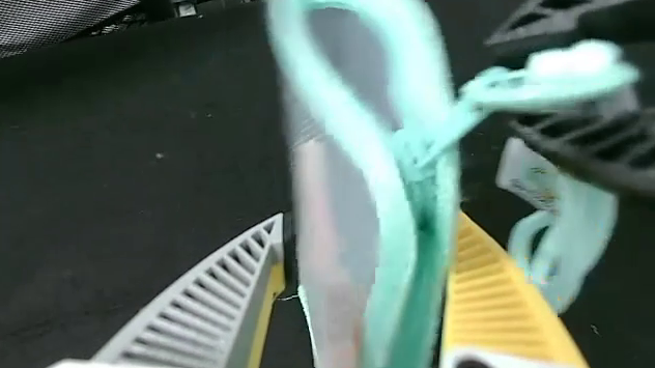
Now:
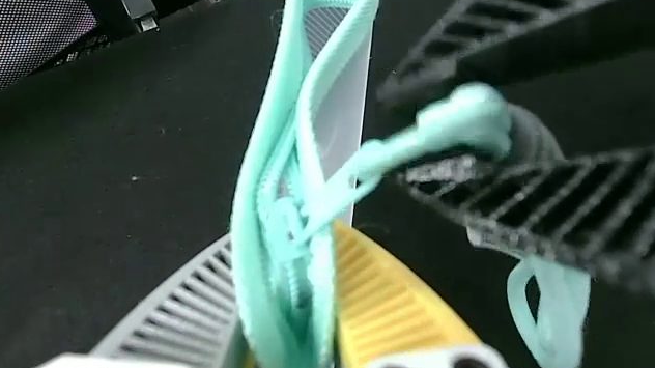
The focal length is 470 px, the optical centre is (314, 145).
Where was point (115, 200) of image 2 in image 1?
[136, 175]
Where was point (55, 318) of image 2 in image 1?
[61, 280]
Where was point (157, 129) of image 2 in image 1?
[185, 112]
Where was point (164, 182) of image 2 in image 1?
[185, 165]
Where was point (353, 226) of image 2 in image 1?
hidden
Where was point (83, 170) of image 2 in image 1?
[108, 140]
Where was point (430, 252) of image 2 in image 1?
hidden
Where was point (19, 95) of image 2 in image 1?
[55, 58]
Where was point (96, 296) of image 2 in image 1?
[105, 265]
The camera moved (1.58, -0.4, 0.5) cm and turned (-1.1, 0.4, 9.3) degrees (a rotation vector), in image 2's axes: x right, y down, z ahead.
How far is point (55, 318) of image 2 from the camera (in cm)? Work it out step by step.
In image 1: (61, 280)
Lens distortion: small
Without the rotation = (61, 280) rotated by (1.1, -0.4, -9.3) degrees = (83, 310)
Parallax in x = 83 - 55 = 28 px
Pixels from centre = 83 - 314 = -231 px
Depth = (focal length * move right - pixels from centre * move ahead) / parallax = (470 * 1.58 - (-231) * 0.5) / 28 = (742.6 - (-115.5)) / 28 = 858.1 / 28 = 30.6 cm
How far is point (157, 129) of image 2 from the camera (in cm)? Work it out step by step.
In image 1: (185, 112)
Lens distortion: small
Without the rotation = (185, 112) rotated by (1.1, -0.4, -9.3) degrees = (177, 125)
Parallax in x = 177 - 157 = 20 px
Pixels from centre = 177 - 314 = -137 px
Depth = (focal length * move right - pixels from centre * move ahead) / parallax = (470 * 1.58 - (-137) * 0.5) / 20 = (742.6 - (-68.5)) / 20 = 811.1 / 20 = 40.6 cm
